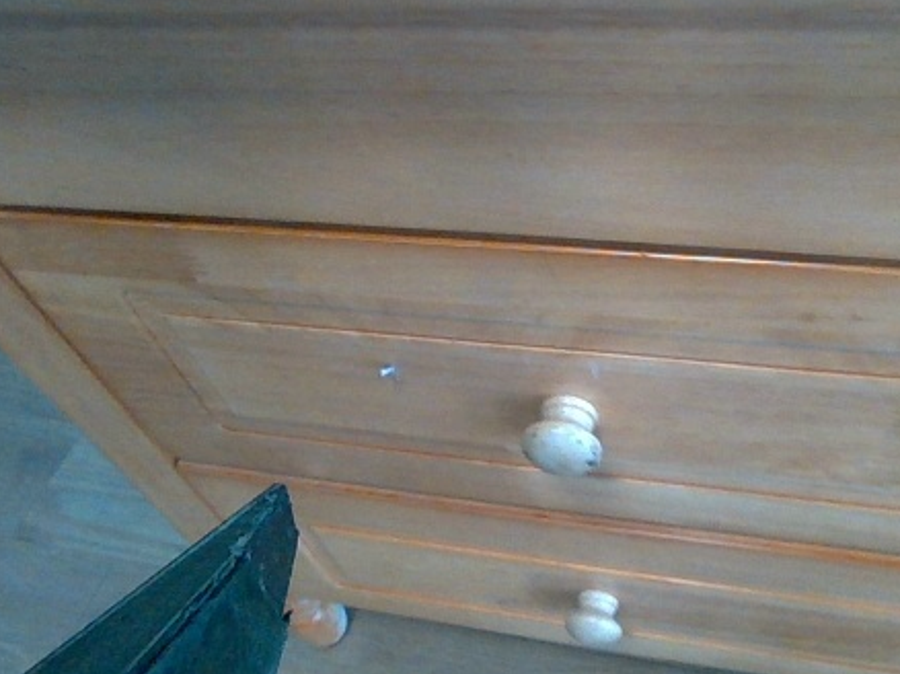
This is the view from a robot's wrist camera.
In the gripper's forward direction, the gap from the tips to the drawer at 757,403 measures 0.118 meters.
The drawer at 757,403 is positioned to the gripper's right.
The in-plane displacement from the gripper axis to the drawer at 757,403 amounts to 0.051 meters to the right and 0.070 meters down.
